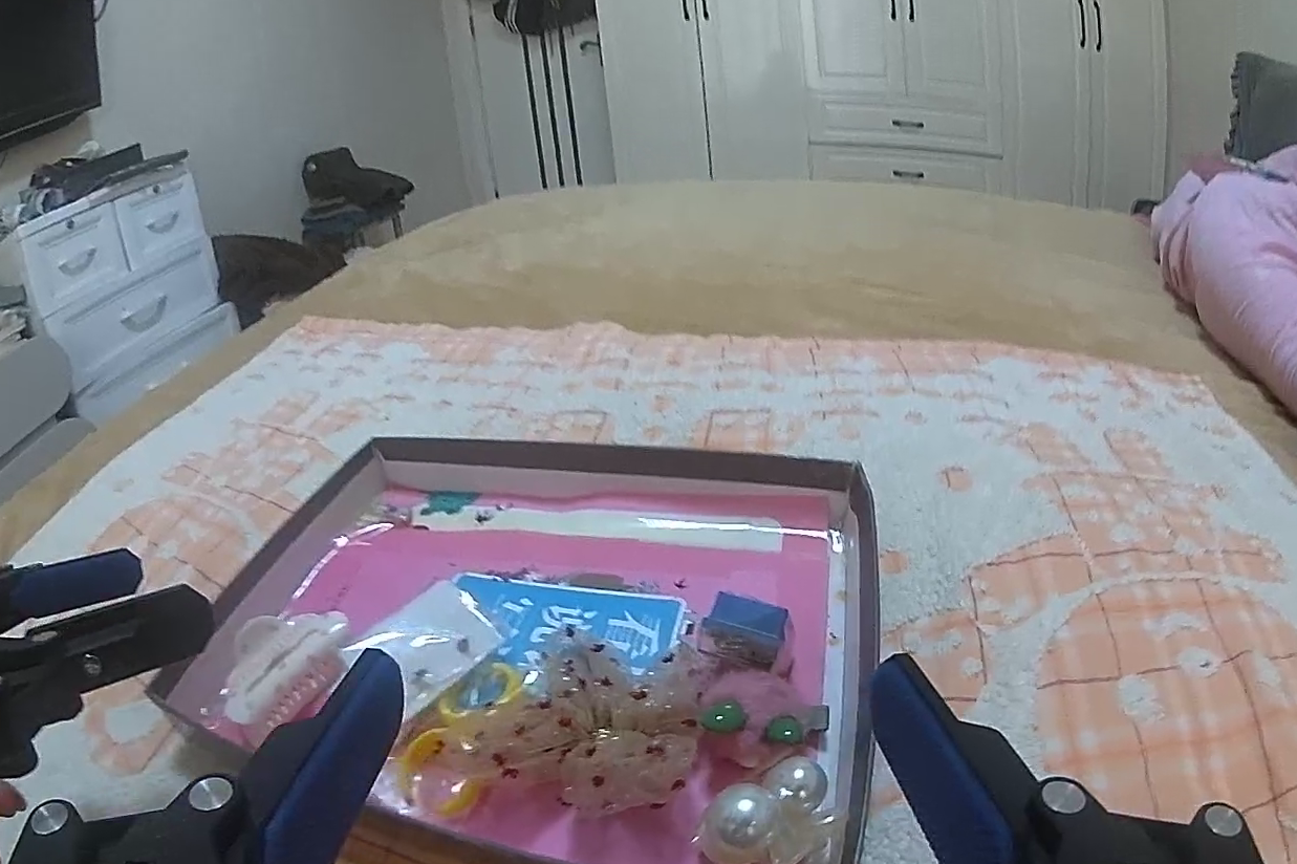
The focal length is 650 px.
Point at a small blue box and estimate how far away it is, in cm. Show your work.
Pixel: (748, 624)
Opposite edges: (702, 618), (786, 646)
Apparent span = √((786 - 702)² + (646 - 618)²) = 89 px
Physical span ≈ 3.3 cm
Distance from the camera = focal length × physical span / apparent span = 650 × 3.3 / 89 = 24.1 cm
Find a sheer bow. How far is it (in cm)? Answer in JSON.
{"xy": [611, 732], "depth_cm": 21.1}
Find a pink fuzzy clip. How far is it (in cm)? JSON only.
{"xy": [753, 718], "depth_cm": 21.1}
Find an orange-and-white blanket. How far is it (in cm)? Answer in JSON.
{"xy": [1114, 639], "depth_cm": 23.7}
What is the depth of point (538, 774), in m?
0.202
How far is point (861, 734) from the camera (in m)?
0.204
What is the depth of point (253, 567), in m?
0.300
